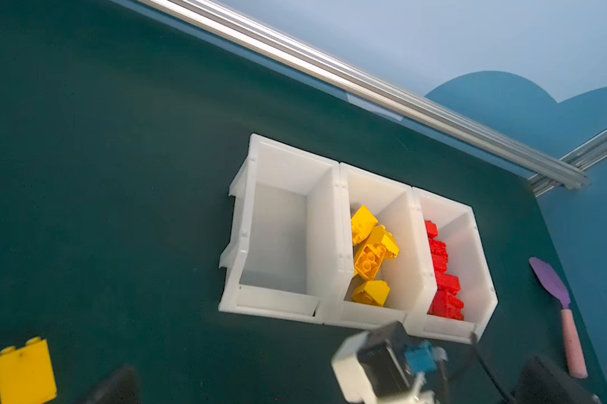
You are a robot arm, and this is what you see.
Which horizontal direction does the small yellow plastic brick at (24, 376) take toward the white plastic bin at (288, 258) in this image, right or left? Right
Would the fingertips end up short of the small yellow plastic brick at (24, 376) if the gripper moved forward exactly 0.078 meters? Yes
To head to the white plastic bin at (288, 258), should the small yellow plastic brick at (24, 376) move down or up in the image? Up
